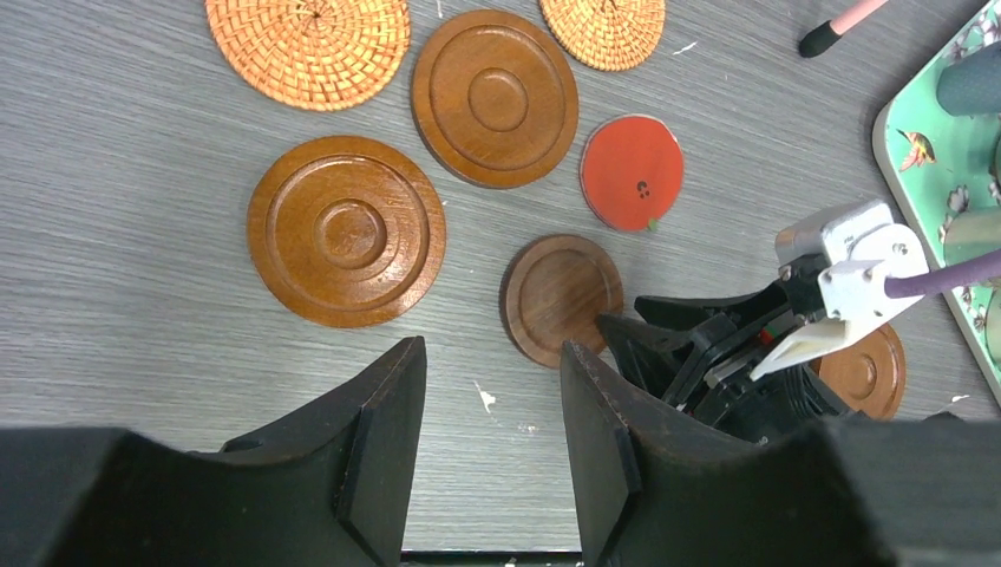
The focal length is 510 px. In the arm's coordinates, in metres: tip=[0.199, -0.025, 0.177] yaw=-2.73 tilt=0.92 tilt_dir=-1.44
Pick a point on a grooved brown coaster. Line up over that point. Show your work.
Grooved brown coaster: at (561, 286)
Where the gripper would land: (400, 315)
Error right in the picture ~ 0.108 m
Error up in the picture ~ 0.017 m
Picture right, in the arm's axes = (cos(yaw), sin(yaw)) = (cos(-2.73), sin(-2.73)) = (-0.916, -0.400)
Picture up, in the arm's axes = (-sin(yaw), cos(yaw)) = (0.400, -0.916)
Move = error right * picture right + error up * picture up = 0.108 * (-0.916, -0.400) + 0.017 * (0.400, -0.916) = (-0.092, -0.059) m
New position = tip + move = (0.199, -0.025) + (-0.092, -0.059) = (0.107, -0.084) m
Distance to move = sqrt((-0.092)**2 + (-0.059)**2) = 0.109 m
Lined up to begin with (within 0.02 m)? 0.109 >= 0.02, so no
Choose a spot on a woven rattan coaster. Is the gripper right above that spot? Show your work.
Woven rattan coaster: at (318, 50)
Where the gripper would land: (400, 315)
Error right in the picture ~ -0.046 m
Error up in the picture ~ 0.150 m
Picture right, in the arm's axes = (cos(yaw), sin(yaw)) = (cos(-2.73), sin(-2.73)) = (-0.916, -0.400)
Picture up, in the arm's axes = (-sin(yaw), cos(yaw)) = (0.400, -0.916)
Move = error right * picture right + error up * picture up = -0.046 * (-0.916, -0.400) + 0.150 * (0.400, -0.916) = (0.102, -0.119) m
New position = tip + move = (0.199, -0.025) + (0.102, -0.119) = (0.301, -0.144) m
Distance to move = sqrt(0.102**2 + (-0.119)**2) = 0.157 m
Lined up (within 0.02 m)? 0.157 >= 0.02, so no
